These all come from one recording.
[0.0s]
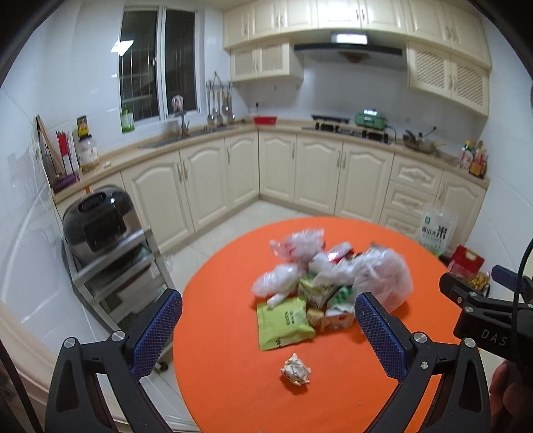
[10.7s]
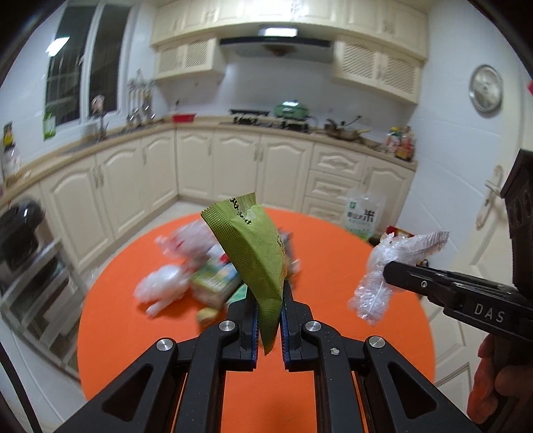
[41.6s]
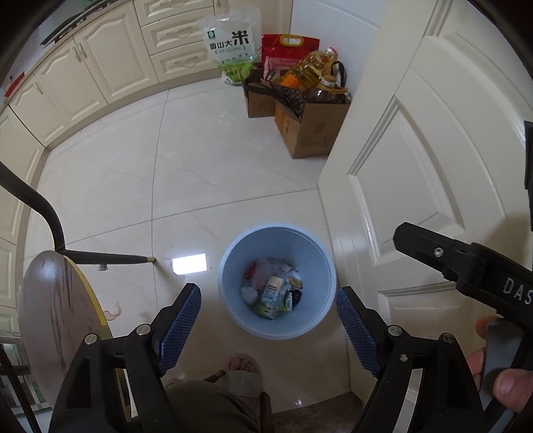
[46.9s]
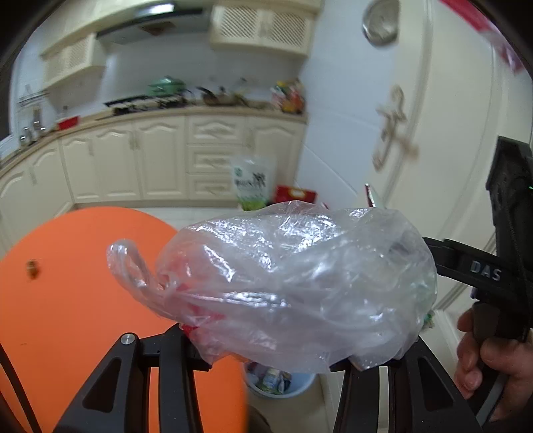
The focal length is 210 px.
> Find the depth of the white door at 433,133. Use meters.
0.41 meters
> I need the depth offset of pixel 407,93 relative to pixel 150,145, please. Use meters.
-0.78 meters
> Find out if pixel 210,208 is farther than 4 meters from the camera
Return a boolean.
false
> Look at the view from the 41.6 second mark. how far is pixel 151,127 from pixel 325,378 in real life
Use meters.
1.37 meters
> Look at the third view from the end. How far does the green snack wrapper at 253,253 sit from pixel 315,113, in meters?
2.02 meters
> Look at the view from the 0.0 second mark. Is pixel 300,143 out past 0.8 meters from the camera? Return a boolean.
true
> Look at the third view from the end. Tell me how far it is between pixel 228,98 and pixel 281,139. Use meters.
0.91 meters
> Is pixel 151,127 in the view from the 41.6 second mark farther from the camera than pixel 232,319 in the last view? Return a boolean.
true
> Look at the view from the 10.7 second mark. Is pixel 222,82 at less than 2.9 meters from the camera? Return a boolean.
true
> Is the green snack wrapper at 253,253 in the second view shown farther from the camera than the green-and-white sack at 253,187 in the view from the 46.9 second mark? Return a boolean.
false
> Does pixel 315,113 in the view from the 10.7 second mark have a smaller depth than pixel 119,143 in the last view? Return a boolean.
false
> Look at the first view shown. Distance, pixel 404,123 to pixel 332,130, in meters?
0.75 meters
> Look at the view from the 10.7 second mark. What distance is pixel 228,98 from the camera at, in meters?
1.84 meters
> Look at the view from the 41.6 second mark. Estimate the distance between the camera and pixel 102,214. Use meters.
0.75 meters
